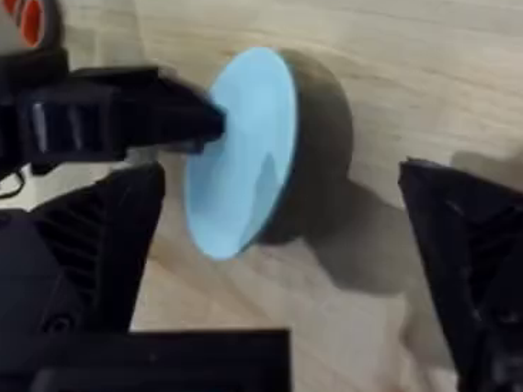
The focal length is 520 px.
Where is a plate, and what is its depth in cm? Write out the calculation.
Position in the image: (244, 151)
Edge pixels: (208, 257), (276, 51)
Size in the image = sqrt((276 - 208)^2 + (257 - 51)^2) = 217 px
True size: about 11.4 cm
Depth = focal length * true size / size in the image = 520 * 11.4 / 217 = 27.3 cm
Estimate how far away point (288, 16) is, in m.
0.299
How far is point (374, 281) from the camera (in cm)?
26.0
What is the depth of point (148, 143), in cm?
28.3
